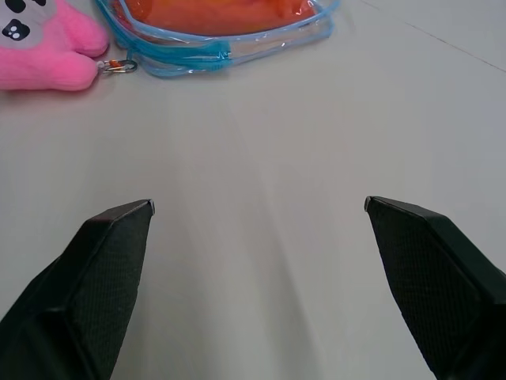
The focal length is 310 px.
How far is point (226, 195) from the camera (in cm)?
18.5
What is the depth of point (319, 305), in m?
0.149
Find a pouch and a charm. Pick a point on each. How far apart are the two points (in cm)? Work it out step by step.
Pouch: at (230, 57), depth ≈ 24.1 cm
Charm: at (39, 39), depth ≈ 20.7 cm
Difference across the image ≈ 12.6 cm
Depth difference = 24.1 − 20.7 = 3.4 cm
Distance = √(difference across the image² + depth difference²) = √(12.6² + 3.4²) = 13.1 cm
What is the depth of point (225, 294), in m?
0.153
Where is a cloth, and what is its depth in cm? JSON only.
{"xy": [213, 13], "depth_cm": 26.3}
